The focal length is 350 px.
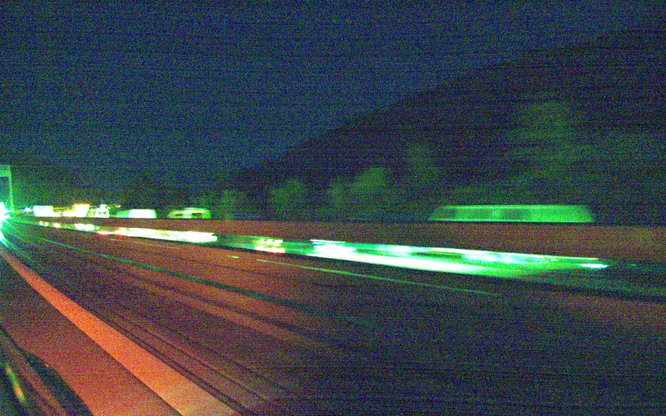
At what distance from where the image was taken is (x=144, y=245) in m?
24.0

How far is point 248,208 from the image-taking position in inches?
1840

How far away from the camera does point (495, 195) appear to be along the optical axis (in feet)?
79.4

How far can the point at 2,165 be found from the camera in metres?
58.8

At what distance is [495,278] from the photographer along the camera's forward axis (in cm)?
179

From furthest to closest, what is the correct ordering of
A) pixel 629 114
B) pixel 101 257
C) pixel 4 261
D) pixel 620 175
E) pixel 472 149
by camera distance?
pixel 472 149 > pixel 629 114 > pixel 620 175 > pixel 4 261 > pixel 101 257

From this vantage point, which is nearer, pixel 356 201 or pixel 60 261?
pixel 60 261

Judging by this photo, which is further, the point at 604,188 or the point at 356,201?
the point at 356,201

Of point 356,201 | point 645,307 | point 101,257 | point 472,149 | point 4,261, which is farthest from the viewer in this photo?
point 472,149

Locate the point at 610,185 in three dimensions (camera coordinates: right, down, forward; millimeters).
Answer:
(19265, -1391, 23595)

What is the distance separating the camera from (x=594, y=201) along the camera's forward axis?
23.3 metres

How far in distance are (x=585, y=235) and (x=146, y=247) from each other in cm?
2508

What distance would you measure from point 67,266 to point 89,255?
1267 millimetres

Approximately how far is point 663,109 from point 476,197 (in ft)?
205

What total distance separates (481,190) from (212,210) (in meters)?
40.1

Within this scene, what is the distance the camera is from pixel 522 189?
2371cm

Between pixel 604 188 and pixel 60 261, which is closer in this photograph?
pixel 60 261

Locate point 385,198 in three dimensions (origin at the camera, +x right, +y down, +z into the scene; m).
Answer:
(5.44, -0.81, 32.71)

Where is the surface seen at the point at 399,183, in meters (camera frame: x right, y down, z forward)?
(6.45, -2.09, 31.31)

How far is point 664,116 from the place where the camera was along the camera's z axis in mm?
61848

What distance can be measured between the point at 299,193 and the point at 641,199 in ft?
94.6

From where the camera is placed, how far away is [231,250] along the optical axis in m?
10.6

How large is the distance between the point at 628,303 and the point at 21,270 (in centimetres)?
1258
